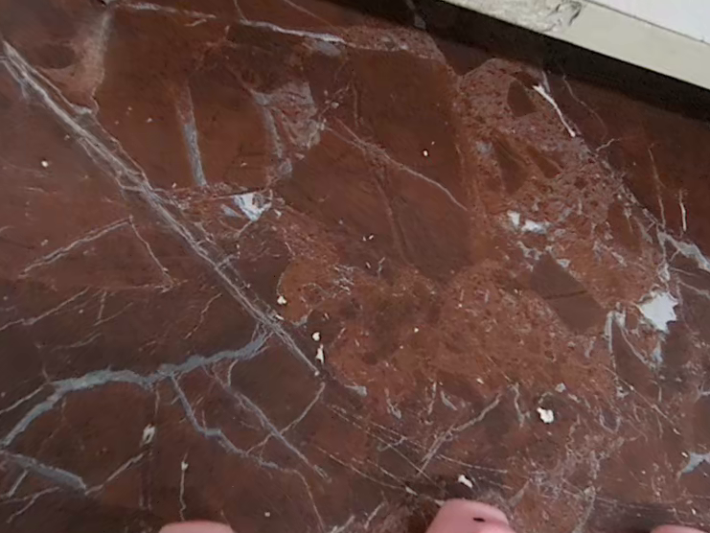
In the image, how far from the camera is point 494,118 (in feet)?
0.926

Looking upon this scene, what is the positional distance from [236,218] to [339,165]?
0.047m

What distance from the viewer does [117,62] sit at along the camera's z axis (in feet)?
0.708

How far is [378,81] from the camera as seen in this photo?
263 mm

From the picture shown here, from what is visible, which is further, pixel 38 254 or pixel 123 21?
pixel 123 21

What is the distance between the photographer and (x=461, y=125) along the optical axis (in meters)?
0.273

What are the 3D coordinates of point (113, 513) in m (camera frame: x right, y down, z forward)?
(-0.065, 0.062, 0.162)

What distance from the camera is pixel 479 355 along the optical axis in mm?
233

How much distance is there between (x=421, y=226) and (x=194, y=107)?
91 millimetres

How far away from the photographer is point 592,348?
256 millimetres

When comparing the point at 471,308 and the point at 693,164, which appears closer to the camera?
the point at 471,308

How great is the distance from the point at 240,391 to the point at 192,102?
97 millimetres

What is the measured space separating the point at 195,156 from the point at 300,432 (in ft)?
0.302

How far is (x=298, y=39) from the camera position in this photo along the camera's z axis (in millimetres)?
253

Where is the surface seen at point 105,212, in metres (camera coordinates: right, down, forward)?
(-0.078, -0.015, 0.193)

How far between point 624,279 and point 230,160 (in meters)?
0.166

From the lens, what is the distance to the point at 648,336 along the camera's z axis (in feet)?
0.888

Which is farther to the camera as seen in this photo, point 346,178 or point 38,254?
point 346,178

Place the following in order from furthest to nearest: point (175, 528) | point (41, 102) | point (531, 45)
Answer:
point (531, 45), point (41, 102), point (175, 528)

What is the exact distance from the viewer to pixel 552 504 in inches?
8.74

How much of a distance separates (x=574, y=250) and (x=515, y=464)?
3.56 inches

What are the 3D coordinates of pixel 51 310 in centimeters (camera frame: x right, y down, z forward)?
(-8.7, 1.2, 17.5)

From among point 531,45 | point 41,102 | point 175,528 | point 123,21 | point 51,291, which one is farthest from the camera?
point 531,45
